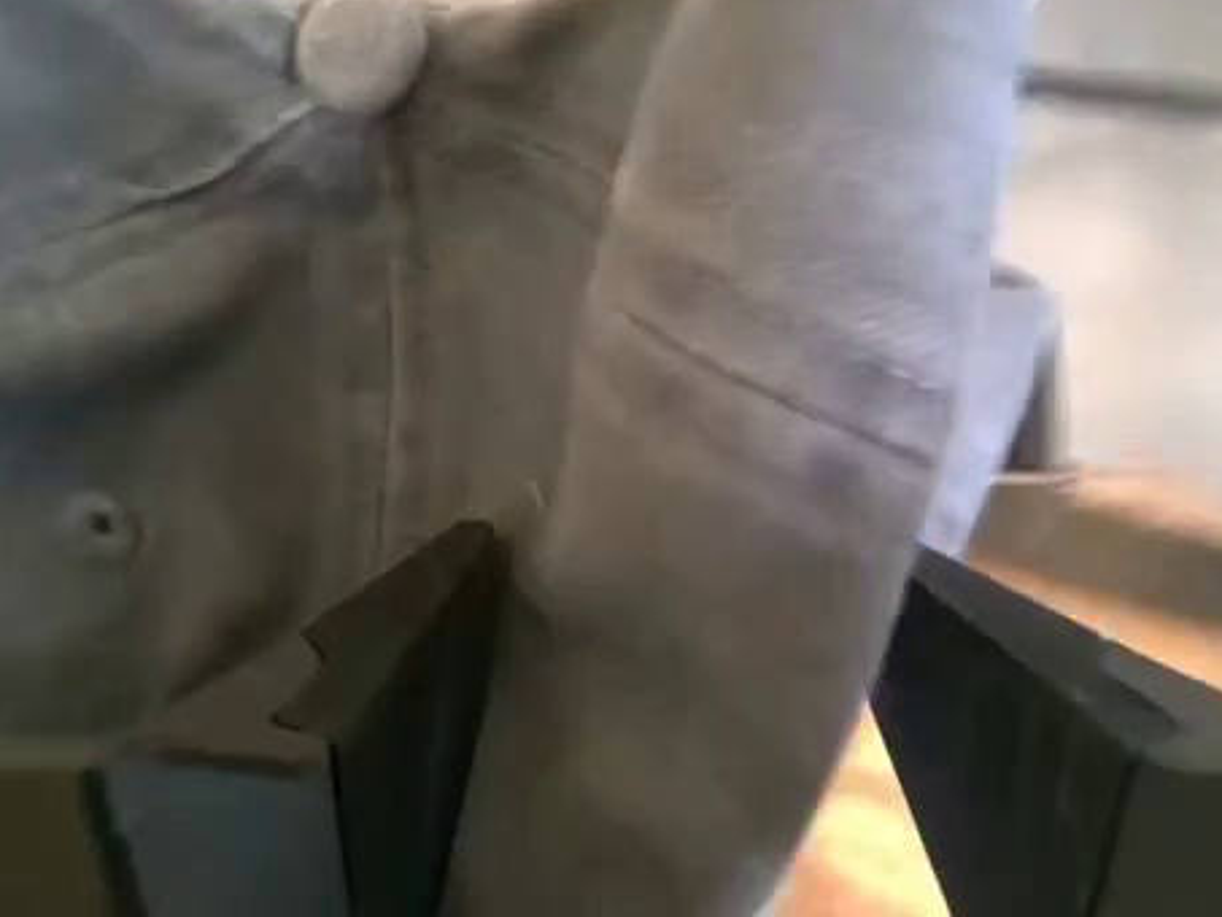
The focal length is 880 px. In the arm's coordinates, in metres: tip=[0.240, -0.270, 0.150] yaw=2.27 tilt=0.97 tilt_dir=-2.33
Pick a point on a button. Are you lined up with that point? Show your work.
Button: pixel (365, 22)
Going straight down, the gripper lands at: (686, 578)
Gap right in the picture ≈ -0.044 m
Gap up in the picture ≈ 0.086 m
Picture right, in the arm's axes = (cos(yaw), sin(yaw)) = (cos(2.27), sin(2.27)) = (-0.644, 0.765)
Picture up, in the arm's axes = (-sin(yaw), cos(yaw)) = (-0.765, -0.644)
Move = gap right · picture right + gap up · picture up = -0.044 · (-0.644, 0.765) + 0.086 · (-0.765, -0.644) = (-0.037, -0.089) m
Goal = tip + move = (0.240, -0.270) + (-0.037, -0.089) = (0.203, -0.359) m
Length of the move = √((-0.037)² + (-0.089)²) = 0.096 m
Lined up (within 0.02 m)? 0.096 ≥ 0.02, so no
